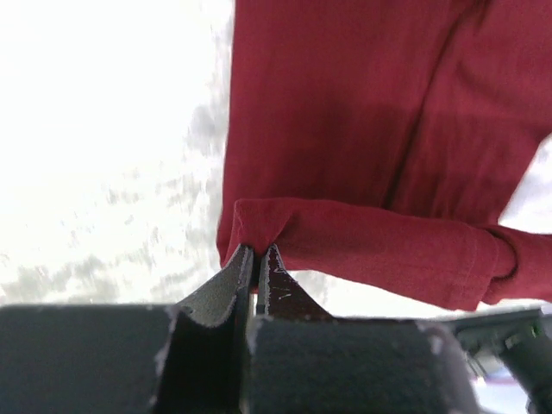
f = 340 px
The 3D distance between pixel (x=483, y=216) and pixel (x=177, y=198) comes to 24.0 centimeters.
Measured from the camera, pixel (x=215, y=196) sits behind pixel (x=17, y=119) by 5.1 centimeters.
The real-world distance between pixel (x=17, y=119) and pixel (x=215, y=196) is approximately 11.5 centimeters.
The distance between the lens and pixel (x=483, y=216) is 27.3 centimeters.
